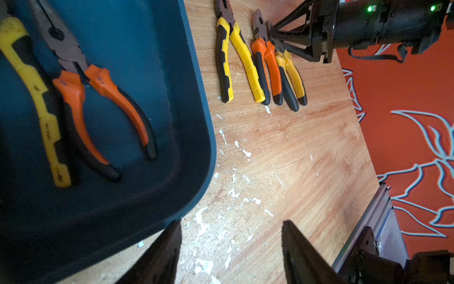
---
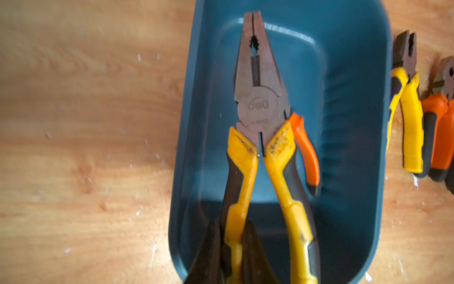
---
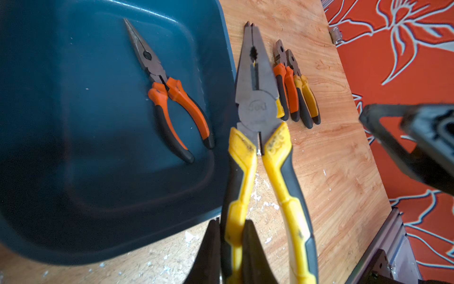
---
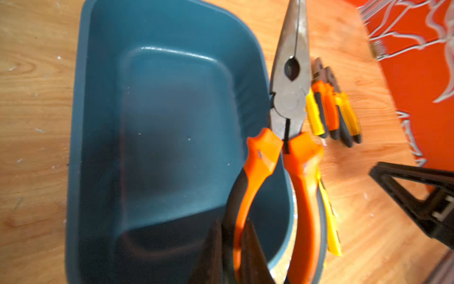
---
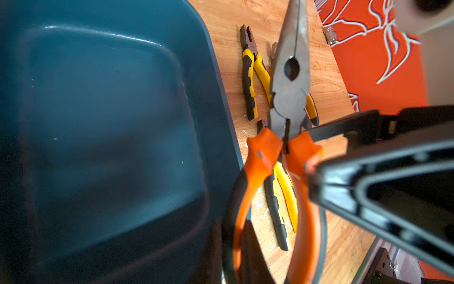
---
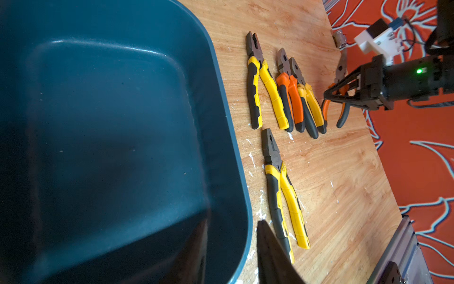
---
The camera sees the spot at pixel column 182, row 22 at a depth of 172 millimeters.
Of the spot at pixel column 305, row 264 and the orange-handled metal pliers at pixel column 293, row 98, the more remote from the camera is the orange-handled metal pliers at pixel column 293, row 98.
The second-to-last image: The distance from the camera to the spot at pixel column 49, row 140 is 129 millimeters.
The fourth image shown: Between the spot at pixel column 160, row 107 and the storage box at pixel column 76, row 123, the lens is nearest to the storage box at pixel column 76, row 123.
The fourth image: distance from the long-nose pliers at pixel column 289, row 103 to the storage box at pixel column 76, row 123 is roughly 131 millimeters
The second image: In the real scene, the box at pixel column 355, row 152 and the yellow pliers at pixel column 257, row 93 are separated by 132 millimeters, point to point.
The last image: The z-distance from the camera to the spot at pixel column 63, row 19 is 138 millimeters.
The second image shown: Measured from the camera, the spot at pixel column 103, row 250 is 151 millimeters away.
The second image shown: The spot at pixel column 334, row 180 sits 173 millimeters from the camera.
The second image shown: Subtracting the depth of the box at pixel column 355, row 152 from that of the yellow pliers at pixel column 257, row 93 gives -65 millimeters.
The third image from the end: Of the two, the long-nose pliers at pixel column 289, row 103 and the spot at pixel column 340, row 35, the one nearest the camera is the long-nose pliers at pixel column 289, row 103.
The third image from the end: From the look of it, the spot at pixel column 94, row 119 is 119 millimeters from the camera.
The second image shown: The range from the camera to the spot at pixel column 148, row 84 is 161 millimeters.
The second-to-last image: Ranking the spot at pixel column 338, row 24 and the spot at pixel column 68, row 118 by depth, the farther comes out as the spot at pixel column 338, row 24.
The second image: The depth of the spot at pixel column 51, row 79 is 146 millimeters.
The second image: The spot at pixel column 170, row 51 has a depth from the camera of 166 millimeters.
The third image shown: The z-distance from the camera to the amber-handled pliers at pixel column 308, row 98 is 345 millimeters.
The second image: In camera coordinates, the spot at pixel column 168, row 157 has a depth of 163 millimeters.
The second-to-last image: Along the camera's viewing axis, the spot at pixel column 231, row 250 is 78 millimeters out.
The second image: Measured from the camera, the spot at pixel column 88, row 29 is 152 millimeters away.
